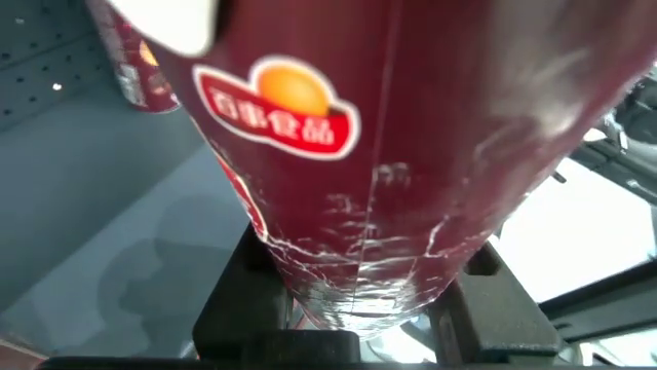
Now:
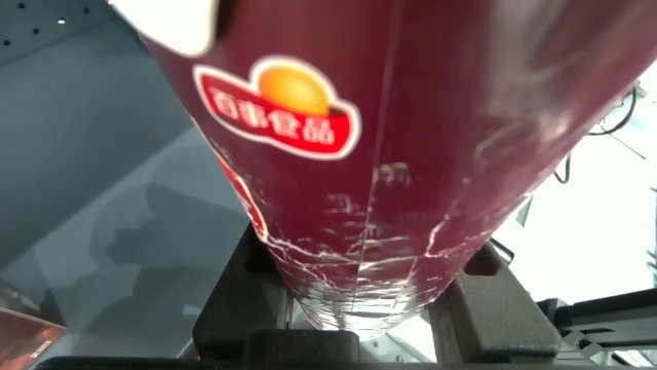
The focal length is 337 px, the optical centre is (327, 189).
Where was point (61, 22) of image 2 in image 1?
[55, 86]
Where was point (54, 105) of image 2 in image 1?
[50, 162]
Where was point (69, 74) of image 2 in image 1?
[62, 133]
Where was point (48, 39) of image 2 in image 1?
[45, 105]
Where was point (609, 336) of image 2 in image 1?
[574, 336]
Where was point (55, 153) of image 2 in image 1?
[50, 205]
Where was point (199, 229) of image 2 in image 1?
[182, 264]
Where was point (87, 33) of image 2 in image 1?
[79, 95]
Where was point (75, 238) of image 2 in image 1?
[68, 280]
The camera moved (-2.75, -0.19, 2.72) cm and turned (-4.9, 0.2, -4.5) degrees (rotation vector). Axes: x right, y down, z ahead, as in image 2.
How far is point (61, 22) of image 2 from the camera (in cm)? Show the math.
Same point in image 1: (55, 86)
Lens distortion: small
Corrected for the turn = (55, 86) rotated by (4.9, -0.2, 4.5) degrees = (54, 31)
Shift in y = 31 - 22 = 9 px, too small to triangulate
Depth by eye ~ 28.8 cm
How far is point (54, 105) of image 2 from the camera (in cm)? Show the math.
Same point in image 1: (50, 162)
Lens distortion: small
Corrected for the turn = (50, 162) rotated by (4.9, -0.2, 4.5) degrees = (48, 110)
Shift in x = 48 - 54 = -6 px, too small to triangulate
Depth by eye ~ 26.4 cm
